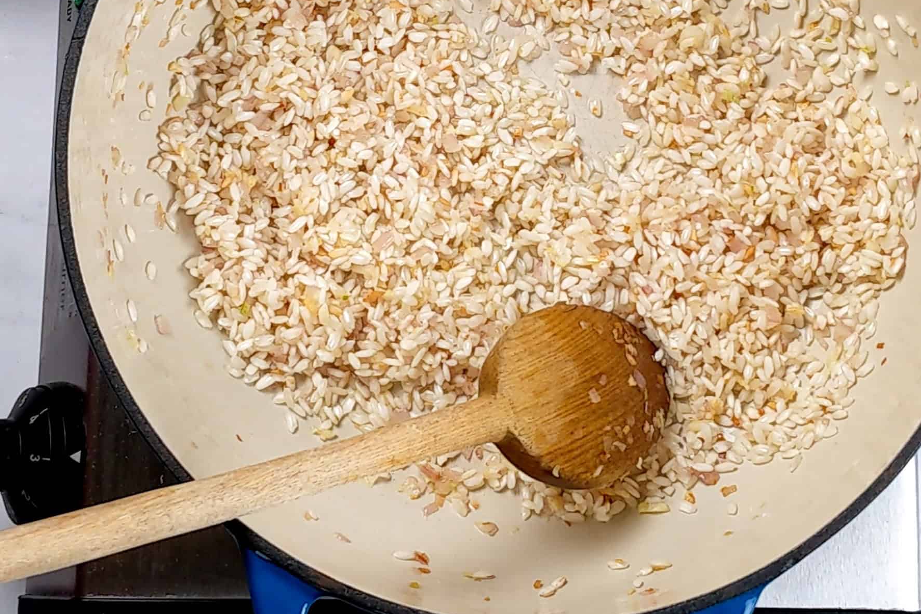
Q: width check, the wooden spoon bowl located at (577, 396) vs 5 inches: is it wider
Answer yes or no.
A: No.
Q: depth from camera for the toasted rice in pot
A rough figure will do.
A: Somewhere near 22 inches.
